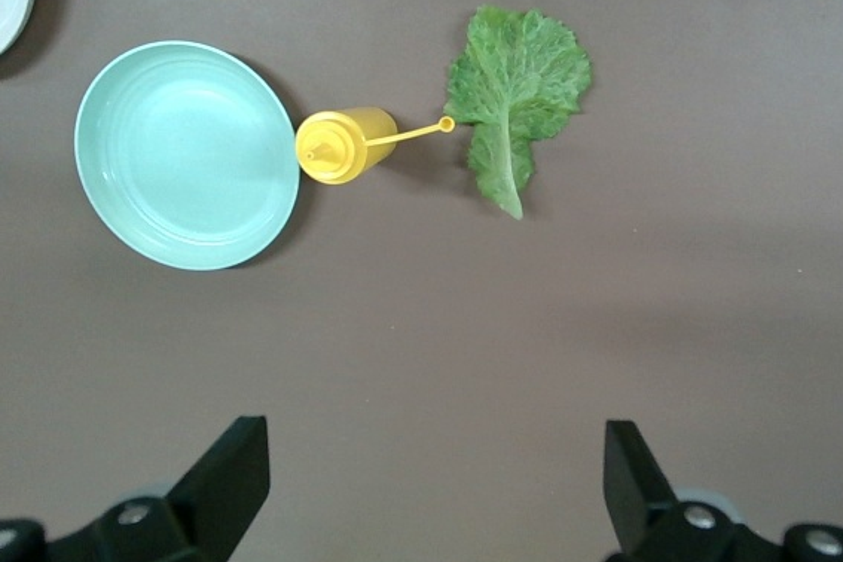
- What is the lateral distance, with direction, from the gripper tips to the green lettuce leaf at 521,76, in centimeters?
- Right by 4.8 cm.
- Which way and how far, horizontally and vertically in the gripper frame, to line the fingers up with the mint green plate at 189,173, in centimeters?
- Left by 24.7 cm; up by 6.4 cm.
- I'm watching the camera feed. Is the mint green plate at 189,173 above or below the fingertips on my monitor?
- Above.
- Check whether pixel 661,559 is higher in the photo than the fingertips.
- No.
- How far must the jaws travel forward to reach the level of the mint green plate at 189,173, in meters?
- 0.365 m.
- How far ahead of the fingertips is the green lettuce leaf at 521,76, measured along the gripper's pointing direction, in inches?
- 13.0 in.
